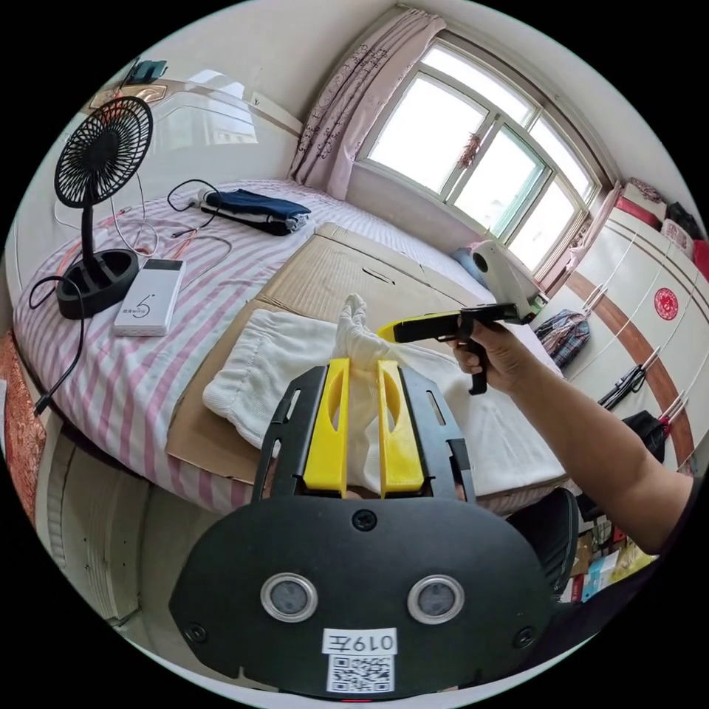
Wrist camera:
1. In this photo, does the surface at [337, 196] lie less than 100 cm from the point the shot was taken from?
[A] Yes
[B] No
[B]
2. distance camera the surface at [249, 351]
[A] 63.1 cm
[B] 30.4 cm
[B]
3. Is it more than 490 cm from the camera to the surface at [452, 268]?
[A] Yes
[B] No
[B]
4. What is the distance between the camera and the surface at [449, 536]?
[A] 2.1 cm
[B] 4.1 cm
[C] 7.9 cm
[B]
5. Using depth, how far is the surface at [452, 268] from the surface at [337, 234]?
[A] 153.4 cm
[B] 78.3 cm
[A]
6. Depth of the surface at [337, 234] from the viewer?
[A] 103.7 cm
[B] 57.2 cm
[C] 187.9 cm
[A]
